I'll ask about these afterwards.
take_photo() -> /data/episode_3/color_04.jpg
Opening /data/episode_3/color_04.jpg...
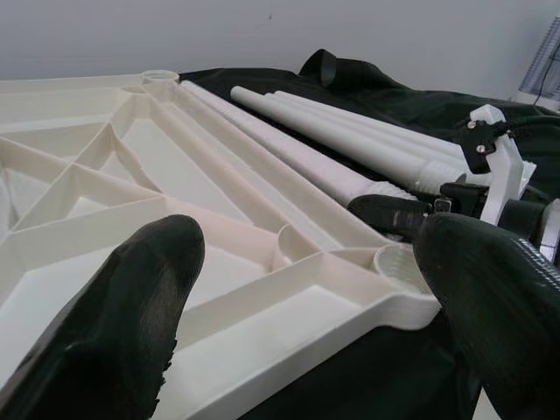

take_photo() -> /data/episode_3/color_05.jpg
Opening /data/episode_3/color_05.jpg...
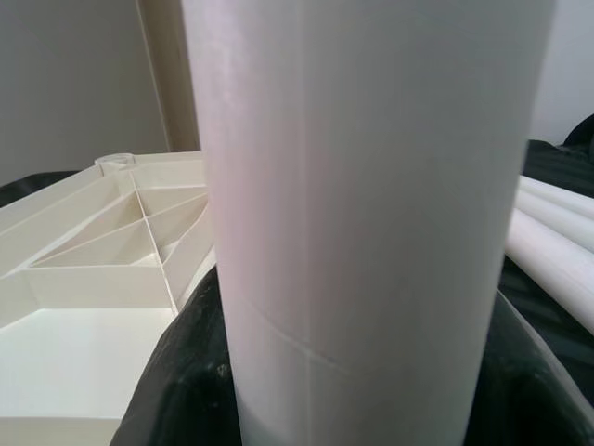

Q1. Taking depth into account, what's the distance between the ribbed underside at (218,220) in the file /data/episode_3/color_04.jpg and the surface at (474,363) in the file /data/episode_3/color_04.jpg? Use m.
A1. 0.199 m

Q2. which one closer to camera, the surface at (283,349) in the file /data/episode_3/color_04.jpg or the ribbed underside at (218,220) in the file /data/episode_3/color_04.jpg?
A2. the surface at (283,349) in the file /data/episode_3/color_04.jpg

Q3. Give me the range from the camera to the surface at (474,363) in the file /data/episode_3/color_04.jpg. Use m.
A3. 0.076 m

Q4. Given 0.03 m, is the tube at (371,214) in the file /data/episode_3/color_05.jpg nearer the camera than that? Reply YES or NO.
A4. NO

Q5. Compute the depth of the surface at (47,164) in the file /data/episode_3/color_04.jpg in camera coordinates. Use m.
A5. 0.290 m

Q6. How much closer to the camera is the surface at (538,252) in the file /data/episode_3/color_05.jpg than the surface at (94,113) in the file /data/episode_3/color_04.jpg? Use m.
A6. 0.170 m

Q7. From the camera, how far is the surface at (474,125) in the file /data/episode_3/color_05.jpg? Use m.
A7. 0.044 m

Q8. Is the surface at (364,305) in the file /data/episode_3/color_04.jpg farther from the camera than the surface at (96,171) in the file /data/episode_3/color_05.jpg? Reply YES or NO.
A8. NO

